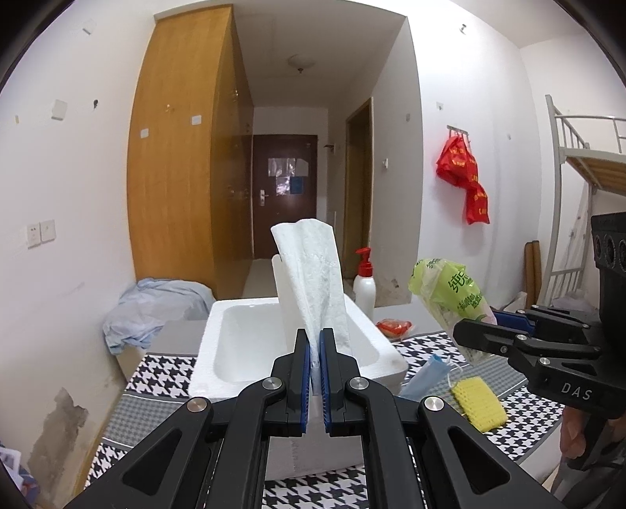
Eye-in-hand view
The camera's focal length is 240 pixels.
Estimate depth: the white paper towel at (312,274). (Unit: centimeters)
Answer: 14.0 centimeters
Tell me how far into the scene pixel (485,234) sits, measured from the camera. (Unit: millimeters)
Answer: 1524 millimeters
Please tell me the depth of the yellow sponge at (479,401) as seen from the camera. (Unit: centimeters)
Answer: 26.6 centimeters
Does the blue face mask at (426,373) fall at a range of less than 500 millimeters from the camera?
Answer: Yes
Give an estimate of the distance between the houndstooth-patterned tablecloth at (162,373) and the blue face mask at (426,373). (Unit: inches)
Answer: 17.7 inches
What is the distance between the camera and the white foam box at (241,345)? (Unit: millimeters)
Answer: 298 millimeters
